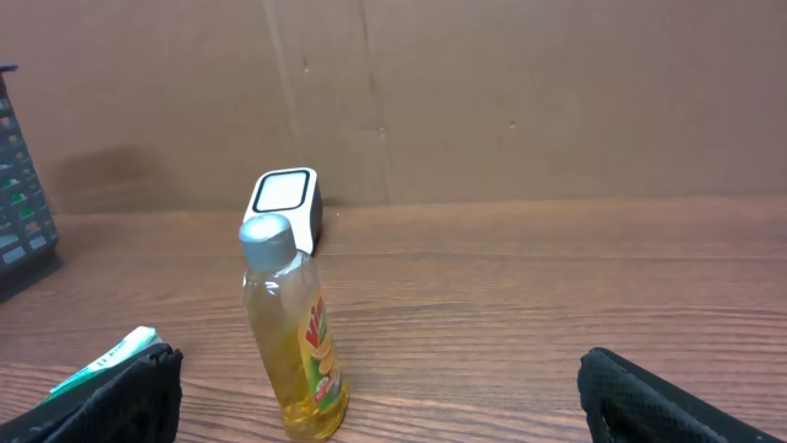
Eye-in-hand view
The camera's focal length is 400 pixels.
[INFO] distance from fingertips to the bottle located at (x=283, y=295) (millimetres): 161
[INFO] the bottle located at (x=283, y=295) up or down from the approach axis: down
